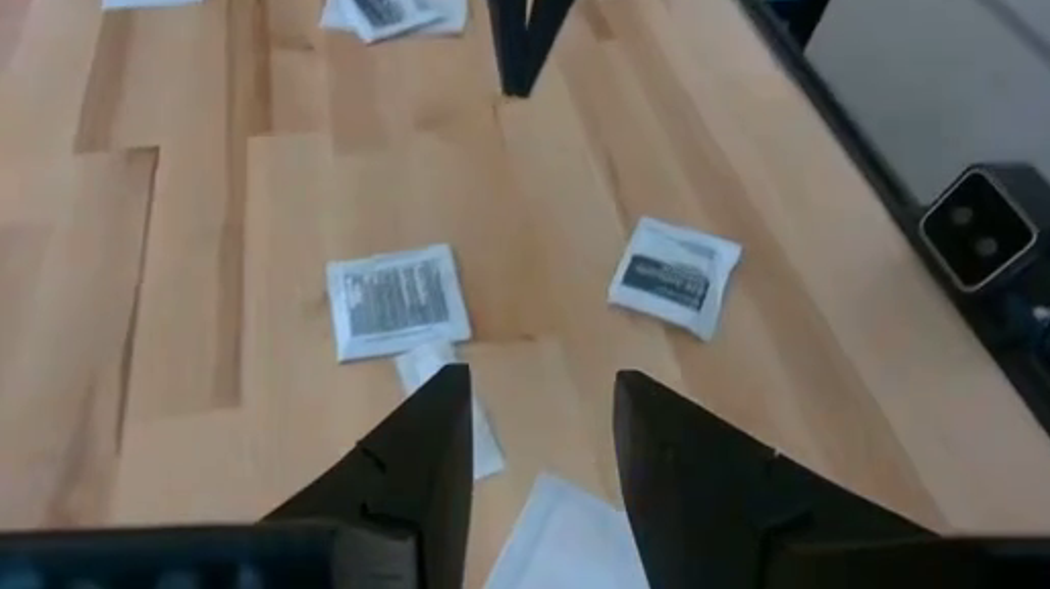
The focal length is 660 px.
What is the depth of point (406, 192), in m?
0.33
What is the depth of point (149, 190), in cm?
31.8
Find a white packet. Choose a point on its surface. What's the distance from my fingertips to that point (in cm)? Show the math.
Where the fingertips would meet: pixel (552, 396), depth ≈ 11.0 cm
White packet: pixel (677, 261), depth ≈ 30.4 cm
Forward = object depth - fingertip depth = 30.4 - 11.0 = 19.4 cm
Right of the fingertips ≈ 7.6 cm
Down from the fingertips ≈ -2.8 cm
Total distance = sqrt(forward^2 + right^2 + down^2) = sqrt(19.4^2 + 7.6^2 + (-2.8)^2) = 21.0 cm
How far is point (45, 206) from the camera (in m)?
0.31
